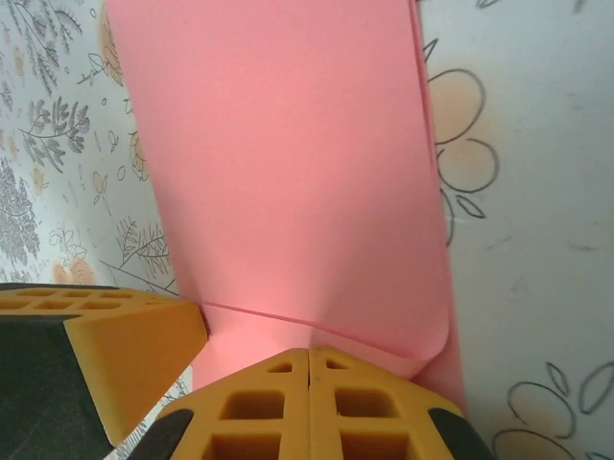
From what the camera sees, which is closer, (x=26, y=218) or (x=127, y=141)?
(x=127, y=141)

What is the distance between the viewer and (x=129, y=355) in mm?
101

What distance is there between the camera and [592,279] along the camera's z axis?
5.3cm

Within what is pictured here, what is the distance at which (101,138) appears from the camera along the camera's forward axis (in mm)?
151

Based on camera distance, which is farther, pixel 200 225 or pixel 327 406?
pixel 200 225

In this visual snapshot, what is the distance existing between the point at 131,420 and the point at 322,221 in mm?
73

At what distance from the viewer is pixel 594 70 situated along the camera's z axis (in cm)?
4.8

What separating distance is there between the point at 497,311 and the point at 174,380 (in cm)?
9.2

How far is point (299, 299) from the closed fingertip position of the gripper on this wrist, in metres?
0.02

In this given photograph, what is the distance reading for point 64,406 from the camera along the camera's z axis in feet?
0.30

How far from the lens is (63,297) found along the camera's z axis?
0.12 m

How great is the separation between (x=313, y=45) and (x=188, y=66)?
0.146 ft

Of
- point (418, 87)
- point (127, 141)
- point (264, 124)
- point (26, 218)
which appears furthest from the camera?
point (26, 218)

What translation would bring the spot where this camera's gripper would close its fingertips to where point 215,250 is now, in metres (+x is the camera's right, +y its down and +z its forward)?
(-0.028, -0.028, 0.020)

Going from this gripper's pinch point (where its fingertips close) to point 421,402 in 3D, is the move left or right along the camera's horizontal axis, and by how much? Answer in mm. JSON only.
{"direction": "right", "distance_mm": 19}

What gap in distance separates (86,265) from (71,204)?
0.107 feet

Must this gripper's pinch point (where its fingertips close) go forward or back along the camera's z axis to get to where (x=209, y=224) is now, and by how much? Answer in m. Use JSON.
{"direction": "forward", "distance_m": 0.019}

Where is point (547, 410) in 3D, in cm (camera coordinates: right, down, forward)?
(3.9, 2.9, 6.1)

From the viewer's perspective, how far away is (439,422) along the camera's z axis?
0.06 meters

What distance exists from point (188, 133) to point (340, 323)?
69 millimetres

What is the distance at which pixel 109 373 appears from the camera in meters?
0.10

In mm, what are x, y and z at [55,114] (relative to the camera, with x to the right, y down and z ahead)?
(-122, -55, 181)

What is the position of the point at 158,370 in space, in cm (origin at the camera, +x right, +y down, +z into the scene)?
(-4.3, 4.0, 10.8)

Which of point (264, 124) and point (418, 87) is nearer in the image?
point (418, 87)

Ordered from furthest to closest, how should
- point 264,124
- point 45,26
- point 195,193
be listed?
point 45,26 > point 195,193 > point 264,124

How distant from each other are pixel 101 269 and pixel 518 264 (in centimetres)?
18.3

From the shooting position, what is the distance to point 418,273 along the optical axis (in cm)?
7.1
